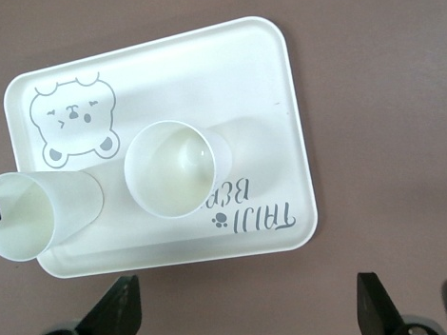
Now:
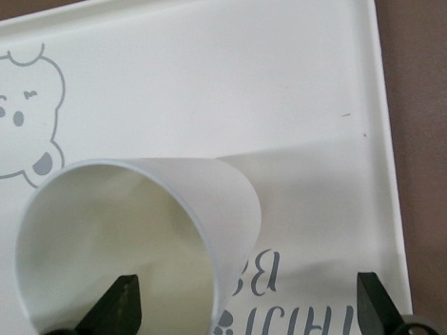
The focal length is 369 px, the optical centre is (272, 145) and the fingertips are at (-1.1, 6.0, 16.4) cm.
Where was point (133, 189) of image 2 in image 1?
[166, 154]
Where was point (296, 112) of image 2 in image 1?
[250, 103]
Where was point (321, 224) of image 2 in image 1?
[269, 161]
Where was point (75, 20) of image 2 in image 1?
[118, 58]
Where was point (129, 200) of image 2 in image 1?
[165, 159]
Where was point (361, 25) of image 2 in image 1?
[280, 56]
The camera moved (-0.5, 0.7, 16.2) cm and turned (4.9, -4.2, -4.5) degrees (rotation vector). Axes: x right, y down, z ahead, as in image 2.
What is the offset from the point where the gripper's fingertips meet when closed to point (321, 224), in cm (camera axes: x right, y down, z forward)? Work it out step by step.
In image 1: (269, 161)
Lens distortion: small
Without the rotation = (269, 161) rotated by (-4.9, 4.2, 4.5) degrees = (294, 194)
Parallax in y = 194 - 224 = -30 px
Pixels from centre = 194 - 145 = 49 px
Depth = (focal length * move down - pixels from centre * move ahead) / parallax = (369 * 0.7 - 49 * 16.2) / (-30) = (258.3 - 793.8) / (-30) = -535.5 / (-30) = 17.9 cm
Right of the camera = (x - centre x) * depth / focal length = (321 - 272) * 17.9 / 369 = 2.4 cm
Down from the camera = (y - centre y) * depth / focal length = (224 - 145) * 17.9 / 369 = 3.8 cm
Offset = (right, down, depth) - fingertips = (2.4, 3.8, 17.9) - (-1.1, 6.0, 16.4) = (3.5, -2.2, 1.5) cm
If I closed now, would that point be between the fingertips? no
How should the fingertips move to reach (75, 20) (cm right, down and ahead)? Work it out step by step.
In image 1: (118, 58)
Lens distortion: small
Without the rotation = (118, 58) rotated by (-4.9, 4.2, 4.5) degrees = (157, 82)
Parallax in x = 157 - 75 = 82 px
Pixels from centre = 157 - 272 = -115 px
Depth = (focal length * move right - pixels from centre * move ahead) / parallax = (369 * (-0.5) - (-115) * 16.2) / 82 = (-184.5 - (-1863)) / 82 = 1678.5 / 82 = 20.5 cm
Right of the camera ≈ -11.1 cm
Down from the camera ≈ -7.0 cm
Offset = (right, down, depth) - fingertips = (-11.1, -7.0, 20.5) - (-1.1, 6.0, 16.4) = (-10.0, -13.0, 4.1) cm
If I closed now, would that point be between the fingertips? no
